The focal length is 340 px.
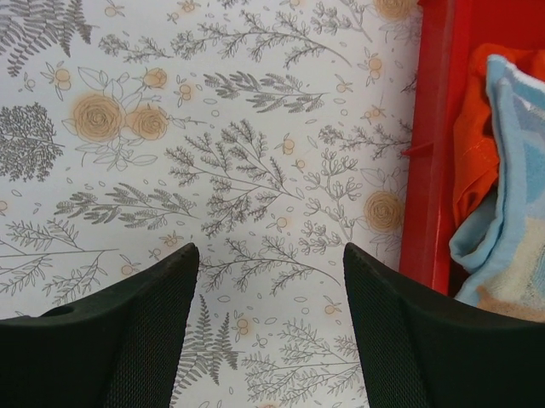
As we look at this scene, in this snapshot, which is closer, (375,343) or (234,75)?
(375,343)

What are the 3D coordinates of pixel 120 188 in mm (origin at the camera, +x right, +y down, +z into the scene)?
(-125, -16, 274)

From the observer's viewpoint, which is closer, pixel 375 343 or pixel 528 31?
pixel 375 343

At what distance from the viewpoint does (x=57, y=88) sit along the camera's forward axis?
268 mm

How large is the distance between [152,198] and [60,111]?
0.100m

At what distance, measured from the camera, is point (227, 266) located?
286 millimetres

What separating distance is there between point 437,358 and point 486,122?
0.704 feet

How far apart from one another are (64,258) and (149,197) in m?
0.082

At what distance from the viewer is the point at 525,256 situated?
21.2 centimetres

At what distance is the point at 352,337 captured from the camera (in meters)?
0.302

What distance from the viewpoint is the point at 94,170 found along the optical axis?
0.889 ft

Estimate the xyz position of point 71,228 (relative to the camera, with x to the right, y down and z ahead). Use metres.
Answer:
(-0.162, 0.016, 0.267)

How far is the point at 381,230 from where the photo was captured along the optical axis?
310 mm

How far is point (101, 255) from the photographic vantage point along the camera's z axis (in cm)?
27.0

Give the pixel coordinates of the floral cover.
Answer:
(256, 170)

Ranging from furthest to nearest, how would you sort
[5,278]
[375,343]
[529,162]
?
1. [5,278]
2. [529,162]
3. [375,343]

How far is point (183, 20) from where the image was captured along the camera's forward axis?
28.6cm

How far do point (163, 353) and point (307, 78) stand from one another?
266mm
